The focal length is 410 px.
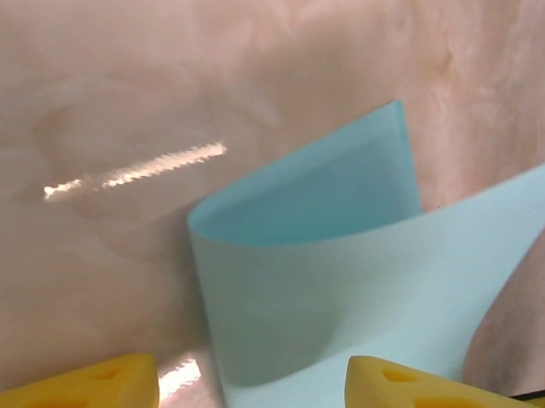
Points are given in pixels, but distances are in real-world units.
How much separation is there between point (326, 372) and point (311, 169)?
64 millimetres

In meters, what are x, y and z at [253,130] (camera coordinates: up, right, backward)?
(0.018, -0.005, -0.105)

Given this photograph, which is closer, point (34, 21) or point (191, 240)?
point (34, 21)

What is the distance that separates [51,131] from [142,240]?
29 mm

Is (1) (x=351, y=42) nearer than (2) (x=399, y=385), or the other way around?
(2) (x=399, y=385)

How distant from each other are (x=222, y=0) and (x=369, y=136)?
60 millimetres

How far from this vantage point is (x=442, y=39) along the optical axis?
0.151 m

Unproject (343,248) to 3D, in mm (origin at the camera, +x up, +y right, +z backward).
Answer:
(-14, 22, -128)

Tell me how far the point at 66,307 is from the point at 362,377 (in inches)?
2.40

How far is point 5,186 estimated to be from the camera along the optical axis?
72mm

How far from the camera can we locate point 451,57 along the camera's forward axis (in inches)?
6.13

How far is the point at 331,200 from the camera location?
4.86 inches

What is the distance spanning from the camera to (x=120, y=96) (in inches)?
3.30

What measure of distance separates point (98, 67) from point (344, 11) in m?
0.074

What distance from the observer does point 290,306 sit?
4.58 inches

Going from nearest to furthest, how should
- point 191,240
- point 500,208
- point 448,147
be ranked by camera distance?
point 191,240 < point 448,147 < point 500,208

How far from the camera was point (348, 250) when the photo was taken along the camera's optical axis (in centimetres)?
13.0

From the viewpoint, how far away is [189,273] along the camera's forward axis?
0.096 metres

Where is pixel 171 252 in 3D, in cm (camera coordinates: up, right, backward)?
(-1.1, -2.3, -9.3)

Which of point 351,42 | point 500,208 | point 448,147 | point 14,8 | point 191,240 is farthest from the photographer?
point 500,208

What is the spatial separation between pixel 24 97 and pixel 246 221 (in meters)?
0.056

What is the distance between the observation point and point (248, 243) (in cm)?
10.6

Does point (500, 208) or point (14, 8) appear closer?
point (14, 8)
